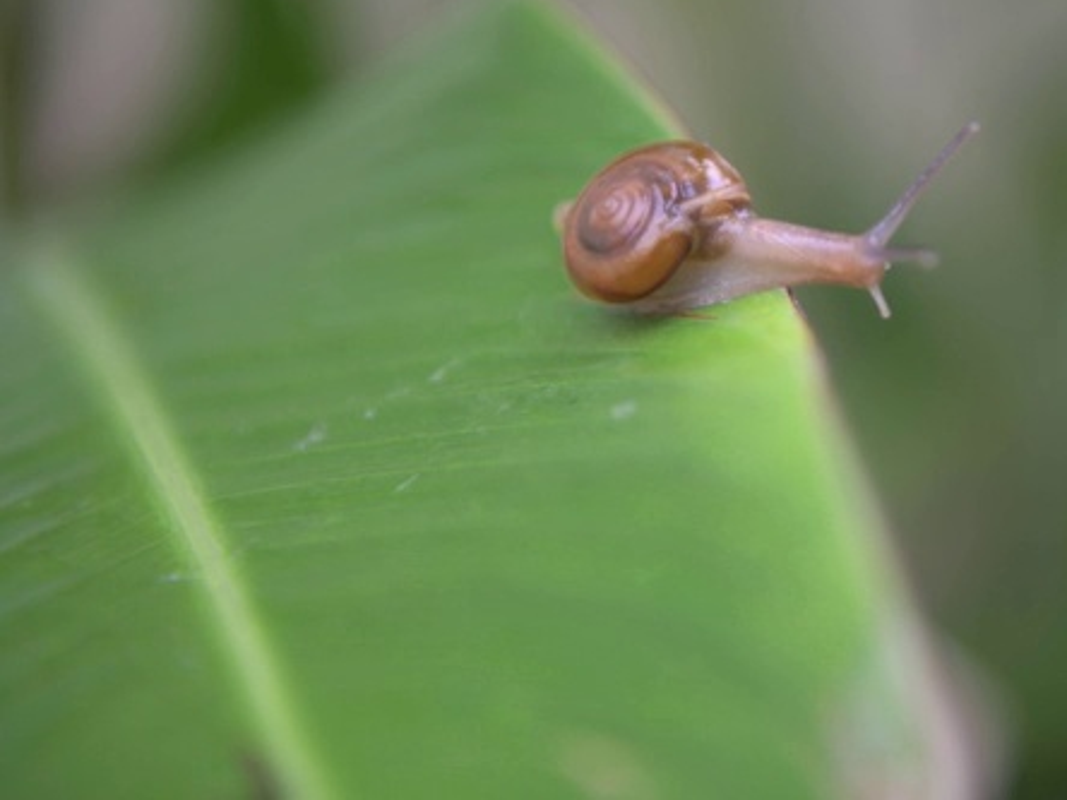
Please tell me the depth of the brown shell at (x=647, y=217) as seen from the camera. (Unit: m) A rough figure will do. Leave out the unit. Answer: 0.15
